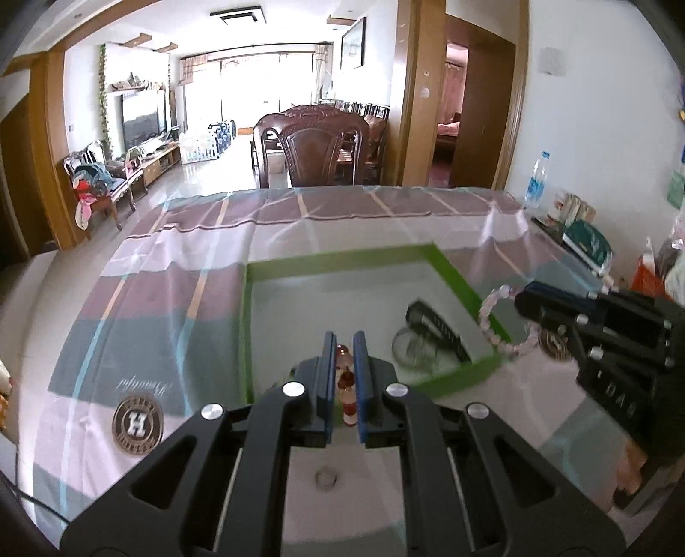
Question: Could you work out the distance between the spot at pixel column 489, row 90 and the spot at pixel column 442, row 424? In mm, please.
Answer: My estimate is 3373 millimetres.

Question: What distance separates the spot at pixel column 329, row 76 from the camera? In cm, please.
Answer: 441.5 centimetres from the camera.

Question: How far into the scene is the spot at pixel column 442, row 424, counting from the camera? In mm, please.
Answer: Somewhere near 61 millimetres.

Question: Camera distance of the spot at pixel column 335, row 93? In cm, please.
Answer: Around 426.8 centimetres.

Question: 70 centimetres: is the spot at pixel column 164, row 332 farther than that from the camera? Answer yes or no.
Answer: No

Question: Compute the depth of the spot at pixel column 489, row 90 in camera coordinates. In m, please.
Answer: I'd say 2.116 metres.

